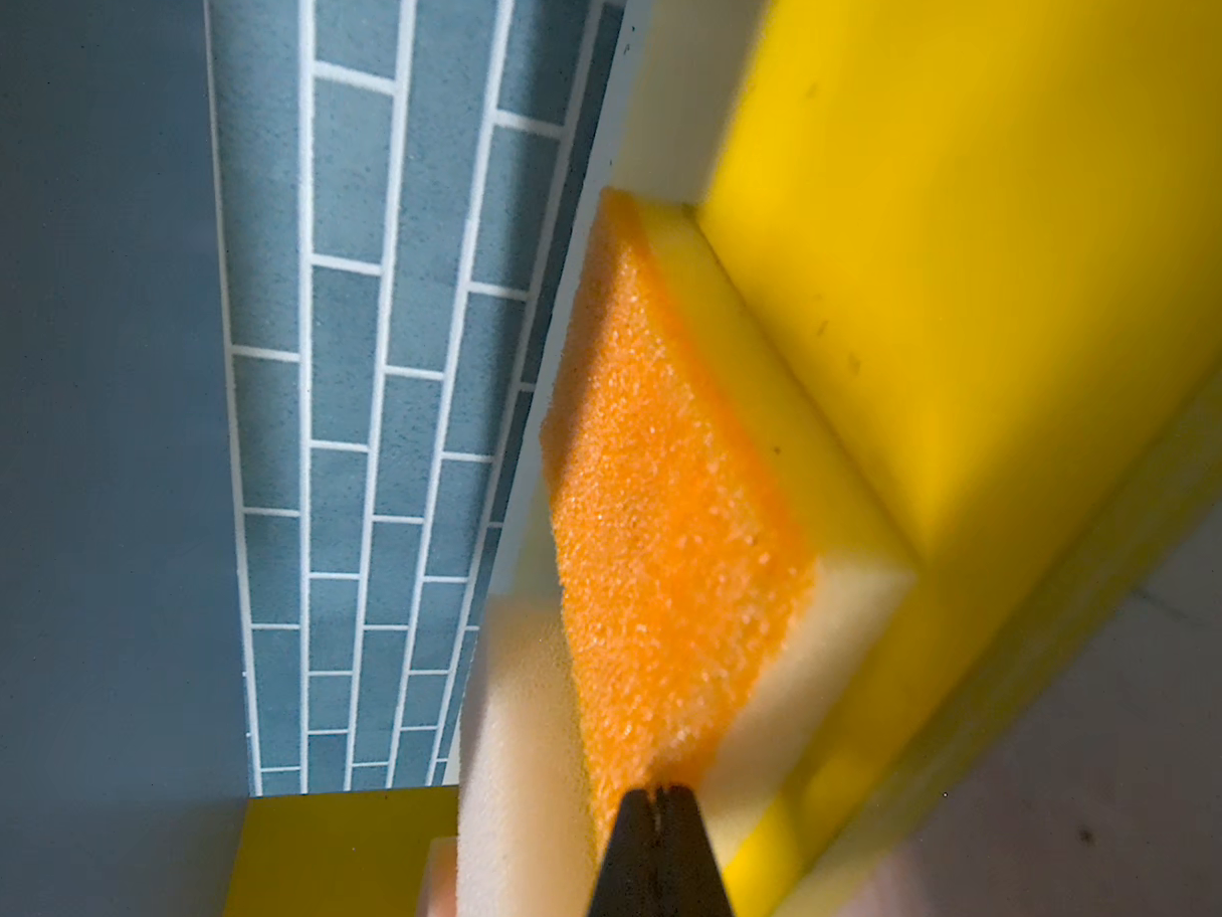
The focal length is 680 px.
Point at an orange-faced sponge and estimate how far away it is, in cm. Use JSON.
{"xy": [737, 570], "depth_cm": 8.6}
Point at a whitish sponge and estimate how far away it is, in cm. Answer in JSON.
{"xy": [523, 775], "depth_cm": 17.6}
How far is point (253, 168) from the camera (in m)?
0.33
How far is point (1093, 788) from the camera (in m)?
0.07
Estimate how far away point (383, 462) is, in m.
0.46
